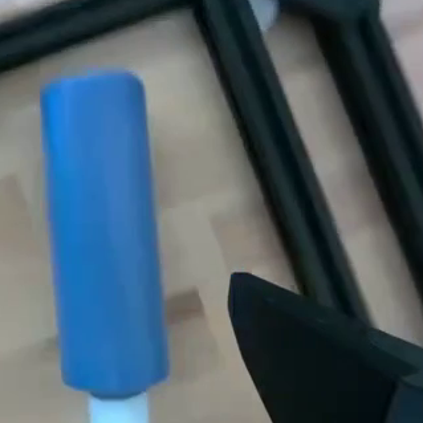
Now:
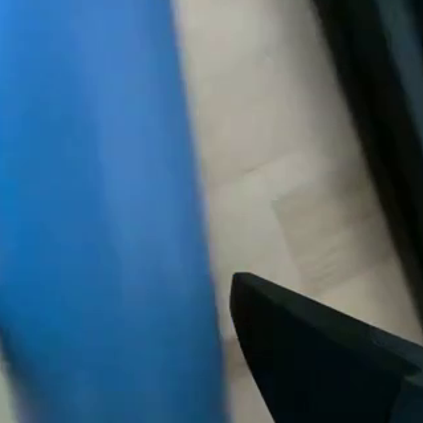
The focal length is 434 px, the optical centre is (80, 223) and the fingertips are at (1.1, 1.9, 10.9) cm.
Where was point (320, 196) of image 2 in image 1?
[238, 215]
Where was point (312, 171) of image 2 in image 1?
[232, 200]
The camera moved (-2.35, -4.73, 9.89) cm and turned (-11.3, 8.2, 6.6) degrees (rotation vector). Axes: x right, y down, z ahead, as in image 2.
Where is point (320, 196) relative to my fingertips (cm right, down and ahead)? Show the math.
Same point in image 1: (238, 215)
Lens distortion: small
Without the rotation = (238, 215) rotated by (11.3, -8.2, -6.6) degrees = (167, 116)
Disparity in x = 167 - 320 = -153 px
Pixels from centre = 167 - 80 = 87 px
Depth = (focal length * move right - pixels from centre * move ahead) / disparity = (434 * (-2.35) - 87 * 9.89) / (-153) = (-1019.9 - 860.43) / (-153) = -1880.33 / (-153) = 12.3 cm
Right of the camera = (x - centre x) * depth / focal length = (320 - 80) * 12.3 / 434 = 6.8 cm
Down from the camera = (y - centre y) * depth / focal length = (196 - 223) * 12.3 / 434 = -0.8 cm
From the fingertips = (right, down, depth) - fingertips = (6.8, -0.8, 12.3) - (1.1, 1.9, 10.9) = (5.7, -2.7, 1.4) cm
Between the fingers? no
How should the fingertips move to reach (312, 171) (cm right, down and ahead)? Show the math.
Same point in image 1: (232, 200)
Lens distortion: small
Without the rotation = (232, 200) rotated by (11.3, -8.2, -6.6) degrees = (160, 101)
Disparity in x = 160 - 312 = -152 px
Pixels from centre = 160 - 80 = 80 px
Depth = (focal length * move right - pixels from centre * move ahead) / disparity = (434 * (-2.35) - 80 * 9.89) / (-152) = (-1019.9 - 791.2) / (-152) = -1811.1 / (-152) = 11.9 cm
Right of the camera = (x - centre x) * depth / focal length = (312 - 80) * 11.9 / 434 = 6.4 cm
Down from the camera = (y - centre y) * depth / focal length = (171 - 223) * 11.9 / 434 = -1.4 cm
From the fingertips = (right, down, depth) - fingertips = (6.4, -1.4, 11.9) - (1.1, 1.9, 10.9) = (5.3, -3.3, 1.0) cm
Between the fingers? no
